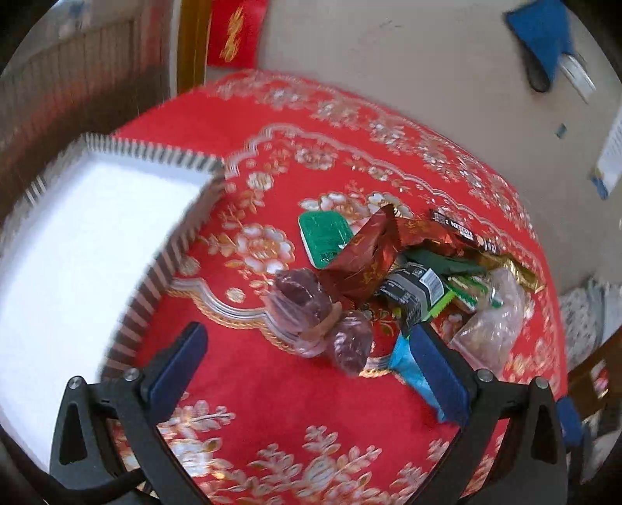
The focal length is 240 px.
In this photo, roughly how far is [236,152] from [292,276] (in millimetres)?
196

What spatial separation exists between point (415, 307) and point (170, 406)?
0.505 ft

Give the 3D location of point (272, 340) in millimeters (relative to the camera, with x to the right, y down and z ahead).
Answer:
(-24, 56, 150)

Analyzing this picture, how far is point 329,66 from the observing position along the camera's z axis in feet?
1.459

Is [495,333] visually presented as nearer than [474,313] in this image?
Yes

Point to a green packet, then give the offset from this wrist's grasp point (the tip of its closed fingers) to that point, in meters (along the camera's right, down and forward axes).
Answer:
(324, 237), offset (0.013, -0.050, 0.055)

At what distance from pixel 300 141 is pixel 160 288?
0.808 feet

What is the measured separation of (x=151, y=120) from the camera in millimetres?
262

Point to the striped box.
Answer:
(78, 241)

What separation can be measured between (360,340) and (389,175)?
0.245 metres

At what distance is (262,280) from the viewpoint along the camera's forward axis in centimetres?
17.2

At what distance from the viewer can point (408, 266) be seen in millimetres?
179

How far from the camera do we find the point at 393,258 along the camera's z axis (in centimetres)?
18.1

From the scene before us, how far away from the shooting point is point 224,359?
135 millimetres

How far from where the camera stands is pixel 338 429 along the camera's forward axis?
125 mm

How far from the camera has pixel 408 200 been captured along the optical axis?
0.898ft

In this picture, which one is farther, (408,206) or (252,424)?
(408,206)

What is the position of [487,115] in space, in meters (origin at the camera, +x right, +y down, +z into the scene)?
(0.453, -0.357, 0.394)

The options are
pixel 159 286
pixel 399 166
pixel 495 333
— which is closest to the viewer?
pixel 159 286
